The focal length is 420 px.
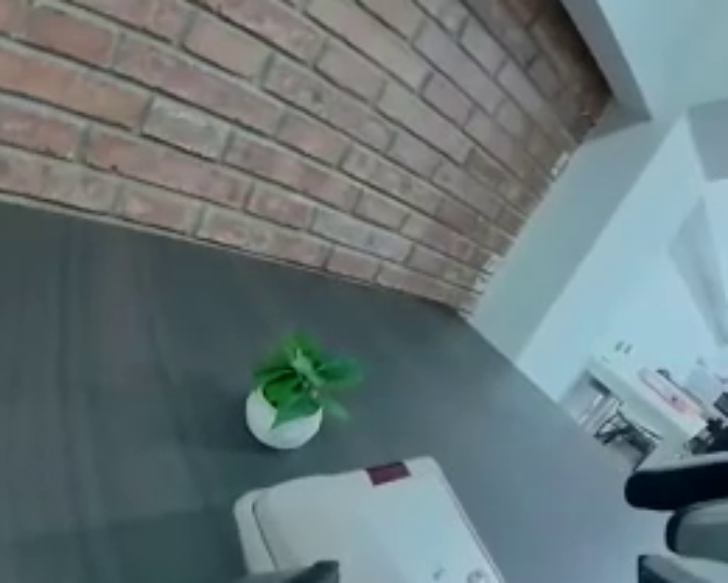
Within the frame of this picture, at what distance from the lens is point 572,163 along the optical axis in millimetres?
947

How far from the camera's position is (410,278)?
924mm

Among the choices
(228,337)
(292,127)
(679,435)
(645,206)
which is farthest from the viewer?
(679,435)

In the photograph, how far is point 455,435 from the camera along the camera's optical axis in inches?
19.43

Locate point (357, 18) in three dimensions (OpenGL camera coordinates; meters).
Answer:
(-0.027, 0.398, -0.590)

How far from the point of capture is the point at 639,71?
0.703 meters

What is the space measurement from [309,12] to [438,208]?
43.7 cm

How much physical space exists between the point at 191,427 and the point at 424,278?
68.7 centimetres

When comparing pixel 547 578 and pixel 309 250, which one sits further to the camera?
pixel 309 250

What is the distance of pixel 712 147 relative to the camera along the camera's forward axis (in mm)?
838

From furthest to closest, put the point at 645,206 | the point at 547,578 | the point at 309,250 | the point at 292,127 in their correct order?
the point at 645,206 > the point at 309,250 > the point at 292,127 > the point at 547,578

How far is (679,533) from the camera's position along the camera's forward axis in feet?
0.426

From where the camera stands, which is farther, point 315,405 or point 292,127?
point 292,127

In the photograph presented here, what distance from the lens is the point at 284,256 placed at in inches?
29.41

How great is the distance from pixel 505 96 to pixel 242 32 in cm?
49.5

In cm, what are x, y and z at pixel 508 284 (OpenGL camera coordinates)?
(35.5, 2.3, -101.7)

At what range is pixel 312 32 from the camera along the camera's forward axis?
57.6 centimetres

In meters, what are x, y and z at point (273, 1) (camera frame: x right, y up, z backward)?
(-0.135, 0.381, -0.532)

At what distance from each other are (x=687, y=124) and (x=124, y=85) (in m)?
1.083

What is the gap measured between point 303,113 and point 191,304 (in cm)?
32.7

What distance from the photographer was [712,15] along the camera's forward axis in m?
0.683

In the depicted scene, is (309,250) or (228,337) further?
(309,250)

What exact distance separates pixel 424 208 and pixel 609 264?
50.7 cm
